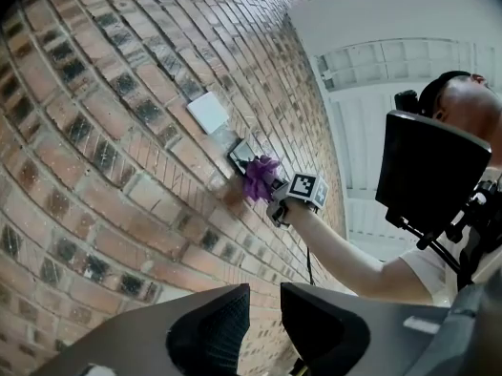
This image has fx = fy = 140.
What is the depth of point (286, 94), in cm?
57.1
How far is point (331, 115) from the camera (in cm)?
110.9
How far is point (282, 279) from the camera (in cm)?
69.2
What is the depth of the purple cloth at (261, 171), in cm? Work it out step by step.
Physical size: about 14.5 cm
Edge pixels: (255, 200), (265, 155)
Size in the image = sqrt((265 - 255)^2 + (200 - 155)^2) = 46 px
Depth = focal length * physical size / size in the image = 140 * 14.5 / 46 = 44.1 cm
